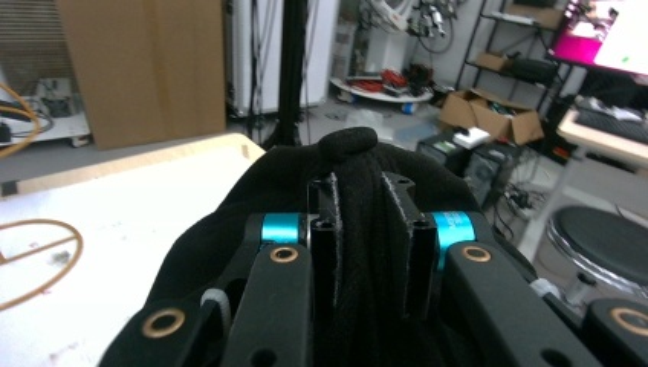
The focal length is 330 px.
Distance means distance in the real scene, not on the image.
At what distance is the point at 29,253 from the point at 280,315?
0.54 metres

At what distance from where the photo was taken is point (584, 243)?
2.759 ft

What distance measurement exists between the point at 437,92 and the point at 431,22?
64.3 centimetres

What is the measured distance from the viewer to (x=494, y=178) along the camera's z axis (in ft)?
5.20

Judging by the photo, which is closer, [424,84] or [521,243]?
[521,243]

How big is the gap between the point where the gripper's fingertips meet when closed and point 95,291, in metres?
0.42

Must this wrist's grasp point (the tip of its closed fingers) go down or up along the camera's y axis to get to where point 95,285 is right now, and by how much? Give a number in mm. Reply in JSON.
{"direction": "down", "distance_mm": 119}

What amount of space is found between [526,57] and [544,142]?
2.563 feet

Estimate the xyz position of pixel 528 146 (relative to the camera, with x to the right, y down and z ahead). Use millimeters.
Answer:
(1580, -286, 2556)

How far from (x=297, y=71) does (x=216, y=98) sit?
83.6cm

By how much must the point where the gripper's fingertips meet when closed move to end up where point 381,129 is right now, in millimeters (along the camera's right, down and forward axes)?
(447, -433, 2527)

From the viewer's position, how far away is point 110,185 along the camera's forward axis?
0.57m

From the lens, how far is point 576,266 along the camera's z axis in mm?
832

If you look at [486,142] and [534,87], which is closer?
[486,142]

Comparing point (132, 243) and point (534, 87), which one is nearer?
point (132, 243)

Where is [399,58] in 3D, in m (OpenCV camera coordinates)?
(0.724, -1.186, 3.167)

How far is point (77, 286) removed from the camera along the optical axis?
1.308ft

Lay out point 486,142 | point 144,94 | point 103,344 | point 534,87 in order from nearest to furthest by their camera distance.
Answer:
point 103,344 < point 486,142 < point 144,94 < point 534,87

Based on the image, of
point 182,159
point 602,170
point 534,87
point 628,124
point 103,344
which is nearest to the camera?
point 103,344

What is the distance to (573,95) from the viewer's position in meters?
2.46

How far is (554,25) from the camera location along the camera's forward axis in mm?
2516

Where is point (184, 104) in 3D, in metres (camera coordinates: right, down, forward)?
(-0.846, -0.474, 2.006)

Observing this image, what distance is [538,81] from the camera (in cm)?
253.3

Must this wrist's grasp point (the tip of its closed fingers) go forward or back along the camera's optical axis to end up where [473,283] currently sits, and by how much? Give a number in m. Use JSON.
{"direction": "back", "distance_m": 0.052}

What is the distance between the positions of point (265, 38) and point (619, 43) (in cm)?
129.1

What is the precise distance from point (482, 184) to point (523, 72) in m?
1.50

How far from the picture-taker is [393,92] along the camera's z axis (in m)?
3.01
